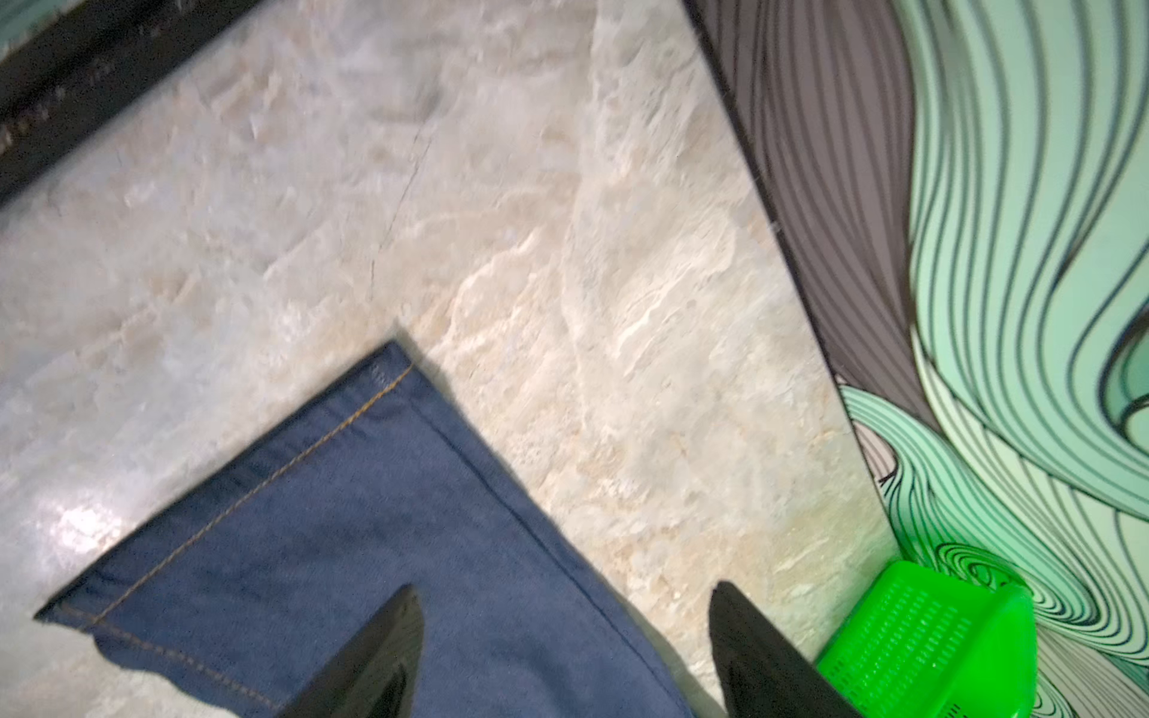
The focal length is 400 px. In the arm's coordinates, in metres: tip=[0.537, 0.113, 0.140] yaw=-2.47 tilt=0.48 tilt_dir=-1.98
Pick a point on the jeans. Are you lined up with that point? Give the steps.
Jeans: pixel (368, 499)
Going straight down, the gripper lands at: (456, 413)
Offset right in the image ≈ -0.045 m
Offset up in the image ≈ -0.036 m
Image right, in the arm's axes = (cos(yaw), sin(yaw)) = (cos(-2.47), sin(-2.47)) = (-0.783, -0.622)
Image up, in the arm's axes = (-sin(yaw), cos(yaw)) = (0.622, -0.783)
Move = offset right · image right + offset up · image up = -0.045 · (-0.783, -0.622) + (-0.036) · (0.622, -0.783) = (0.013, 0.056) m
Goal = tip + move = (0.537, 0.113) + (0.013, 0.056) = (0.550, 0.169) m
Distance to move = √(0.013² + 0.056²) = 0.057 m
Lined up (within 0.02 m)? 0.057 ≥ 0.02, so no
